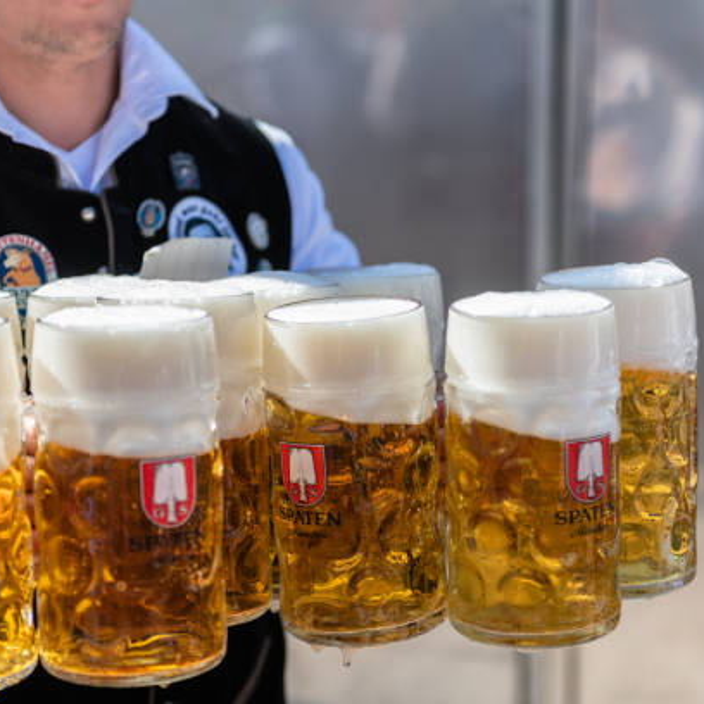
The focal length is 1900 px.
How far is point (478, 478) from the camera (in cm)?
103.6
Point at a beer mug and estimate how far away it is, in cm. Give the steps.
Pixel: (128, 496)
Endpoints: (125, 309), (135, 685)
Span in the image = √((135 - 125)² + (685 - 309)²) = 376 px
Physical span ≈ 19.5 cm
Depth = focal length × physical span / span in the image = 1900 × 19.5 / 376 = 98.5 cm
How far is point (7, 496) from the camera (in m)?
0.991
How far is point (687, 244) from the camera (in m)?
1.988
